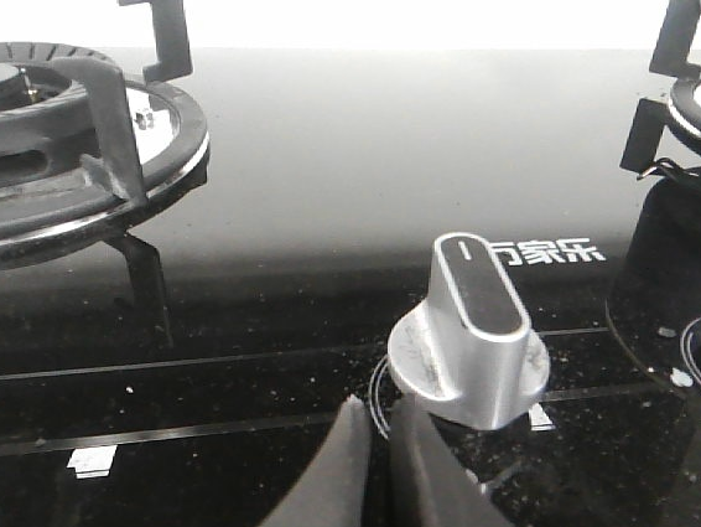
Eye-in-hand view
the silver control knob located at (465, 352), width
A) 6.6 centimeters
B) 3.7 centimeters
B
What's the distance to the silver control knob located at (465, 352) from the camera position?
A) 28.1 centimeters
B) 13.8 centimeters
B
